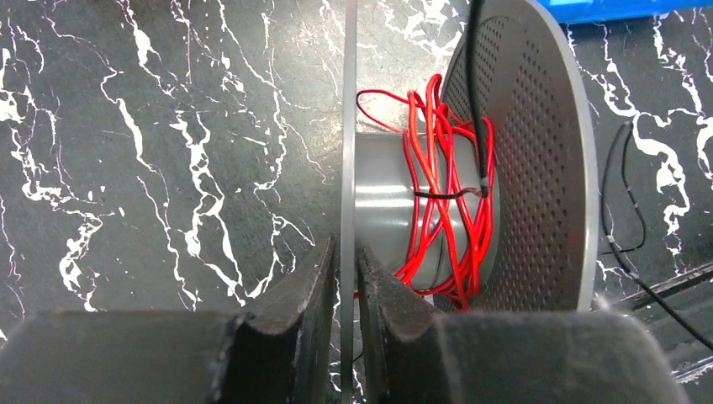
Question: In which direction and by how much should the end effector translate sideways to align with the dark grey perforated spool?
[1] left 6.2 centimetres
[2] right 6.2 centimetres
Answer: [2]

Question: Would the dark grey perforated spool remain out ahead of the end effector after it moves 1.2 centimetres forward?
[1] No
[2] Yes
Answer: [2]

